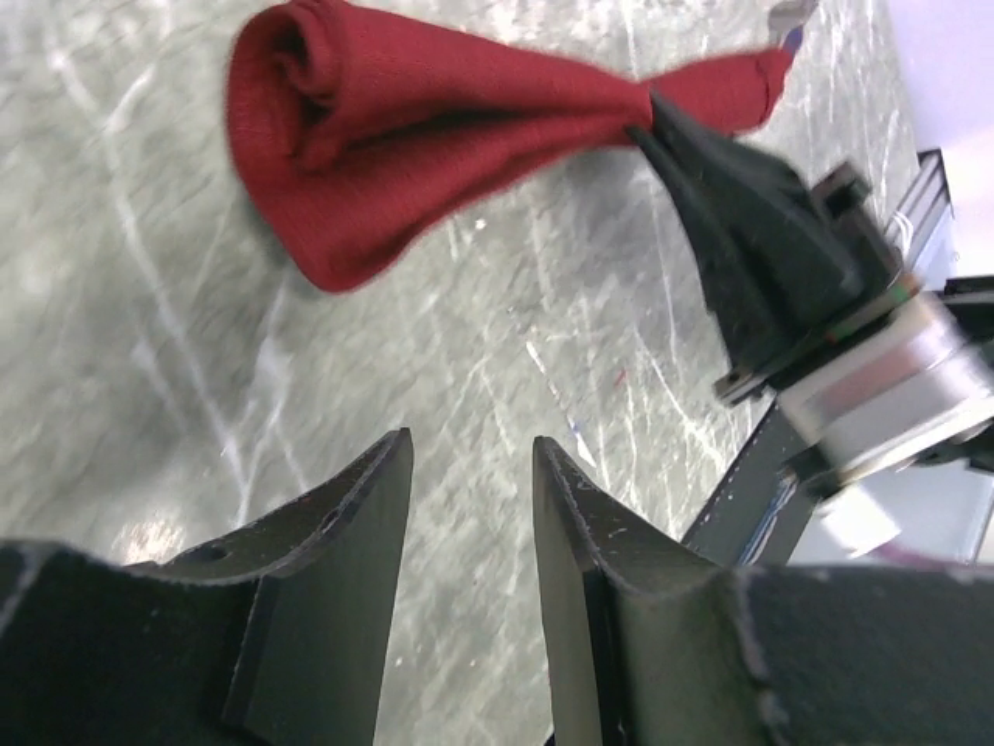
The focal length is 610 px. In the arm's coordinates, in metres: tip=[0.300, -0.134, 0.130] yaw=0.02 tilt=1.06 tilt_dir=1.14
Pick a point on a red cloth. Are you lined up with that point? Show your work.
Red cloth: pixel (375, 120)
Where the gripper would land if lowered straight down: (297, 424)
Offset right in the picture ~ 0.011 m
Offset up in the picture ~ 0.114 m
Picture right, in the arm's axes = (cos(yaw), sin(yaw)) = (cos(0.02), sin(0.02)) = (1.000, 0.020)
Picture up, in the arm's axes = (-sin(yaw), cos(yaw)) = (-0.020, 1.000)
Move = offset right * picture right + offset up * picture up = 0.011 * (1.000, 0.020) + 0.114 * (-0.020, 1.000) = (0.009, 0.114) m
New position = tip + move = (0.300, -0.134) + (0.009, 0.114) = (0.309, -0.020) m
Distance to move = sqrt(0.009**2 + 0.114**2) = 0.114 m
Lined up (within 0.02 m)? 0.114 >= 0.02, so no
